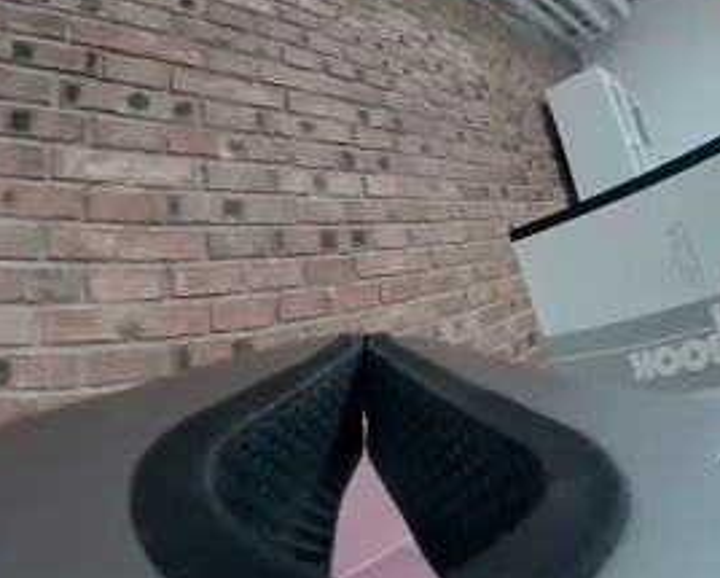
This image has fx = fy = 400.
Which is closer to where the photo was taken from, the spot at (484,36) or the spot at (358,197)?

the spot at (358,197)

How far is the spot at (552,33) from me, looking through this camera in cm?

202.1 cm

Distance of the spot at (87,9) from the lens in cm?

50.1 cm

Looking at this photo, what's the depth of the spot at (452,208) in cm?

108.3 cm

Would you say the spot at (194,208) is behind the spot at (613,33), depth-wise, from the camera's view? Answer yes or no.

no

Calculate the distance from the spot at (87,9) to the spot at (358,197). Give it in cm.

65.7 cm

